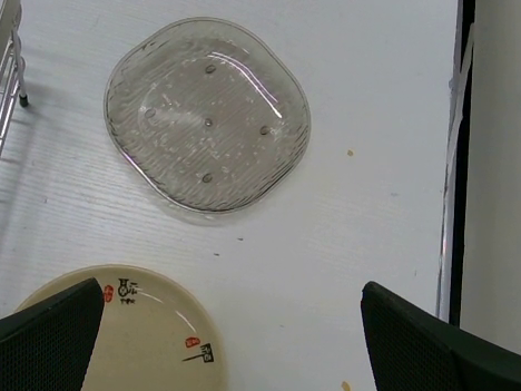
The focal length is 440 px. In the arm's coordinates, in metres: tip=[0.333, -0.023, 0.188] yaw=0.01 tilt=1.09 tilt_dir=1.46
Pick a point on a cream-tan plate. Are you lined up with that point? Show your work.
Cream-tan plate: at (127, 381)
Spot straight below the gripper: (187, 308)
Offset right in the image ≈ -0.039 m
Offset up in the image ≈ -0.051 m
Image right, in the arm's axes = (cos(yaw), sin(yaw)) = (cos(0.01), sin(0.01)) = (1.000, 0.010)
Image up, in the arm's axes = (-sin(yaw), cos(yaw)) = (-0.010, 1.000)
Move = offset right * image right + offset up * image up = -0.039 * (1.000, 0.010) + (-0.051) * (-0.010, 1.000) = (-0.038, -0.051) m
New position = tip + move = (0.333, -0.023) + (-0.038, -0.051) = (0.295, -0.074) m
Distance to move = sqrt((-0.038)^2 + (-0.051)^2) = 0.064 m
Lined up (within 0.02 m)? 0.064 >= 0.02, so no
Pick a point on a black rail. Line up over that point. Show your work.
Black rail: at (462, 169)
Spot straight below the gripper: (187, 308)
Offset right in the image ≈ 0.258 m
Offset up in the image ≈ 0.136 m
Image right, in the arm's axes = (cos(yaw), sin(yaw)) = (cos(0.01), sin(0.01)) = (1.000, 0.010)
Image up, in the arm's axes = (-sin(yaw), cos(yaw)) = (-0.010, 1.000)
Move = offset right * image right + offset up * image up = 0.258 * (1.000, 0.010) + 0.136 * (-0.010, 1.000) = (0.257, 0.139) m
New position = tip + move = (0.333, -0.023) + (0.257, 0.139) = (0.590, 0.116) m
Distance to move = sqrt(0.257^2 + 0.139^2) = 0.292 m
Lined up already (within 0.02 m)? 0.292 >= 0.02, so no
